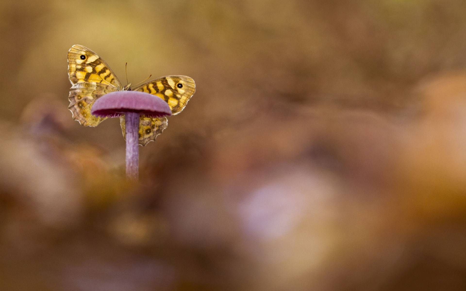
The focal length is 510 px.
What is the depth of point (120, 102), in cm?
15.1
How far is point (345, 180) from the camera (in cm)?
10.5
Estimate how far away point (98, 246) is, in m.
0.093
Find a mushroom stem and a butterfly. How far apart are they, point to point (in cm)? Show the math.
Mushroom stem: at (132, 145), depth: about 16.2 cm
Butterfly: at (107, 82), depth: about 18.0 cm
Difference in the image plane: about 2.6 cm
Depth difference = 18.0 - 16.2 = 1.8 cm
Straight-line distance = sqrt(difference in the image plane^2 + depth difference^2) = sqrt(2.6^2 + 1.8^2) = 3.2 cm
